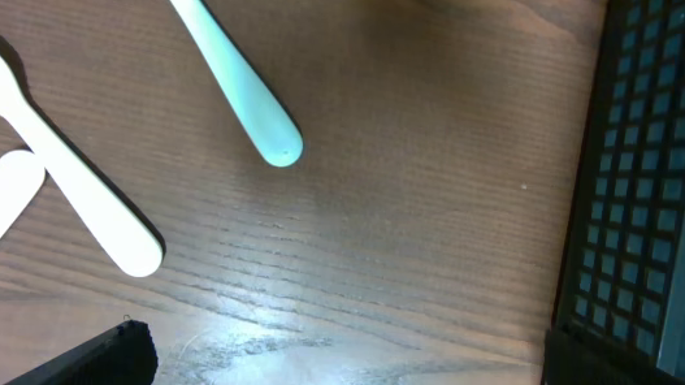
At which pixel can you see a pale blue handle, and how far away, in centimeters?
(232, 72), 21.4 centimeters

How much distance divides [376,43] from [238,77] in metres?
0.07

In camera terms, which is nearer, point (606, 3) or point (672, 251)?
point (672, 251)

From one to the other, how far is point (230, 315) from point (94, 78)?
13.9 cm

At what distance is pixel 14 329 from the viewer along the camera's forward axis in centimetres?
21.4

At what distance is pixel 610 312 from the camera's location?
0.19 meters

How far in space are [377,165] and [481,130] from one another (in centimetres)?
6.0

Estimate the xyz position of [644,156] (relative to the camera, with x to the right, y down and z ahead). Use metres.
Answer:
(0.132, -0.016, 0.183)

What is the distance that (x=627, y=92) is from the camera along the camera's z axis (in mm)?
203

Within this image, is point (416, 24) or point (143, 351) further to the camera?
point (416, 24)

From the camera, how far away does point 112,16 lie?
0.694 ft

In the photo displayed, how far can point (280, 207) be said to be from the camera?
0.729ft

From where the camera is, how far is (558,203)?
0.23 meters

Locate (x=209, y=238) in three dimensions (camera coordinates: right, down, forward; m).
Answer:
(-0.069, 0.024, 0.220)

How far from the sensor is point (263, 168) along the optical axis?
0.22 meters

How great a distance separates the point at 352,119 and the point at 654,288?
15.2 cm

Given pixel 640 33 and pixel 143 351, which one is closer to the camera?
pixel 143 351

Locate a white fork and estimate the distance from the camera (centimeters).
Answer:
[50, 156], 20.9 centimeters

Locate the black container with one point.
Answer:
(667, 184)

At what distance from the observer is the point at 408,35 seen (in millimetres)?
223
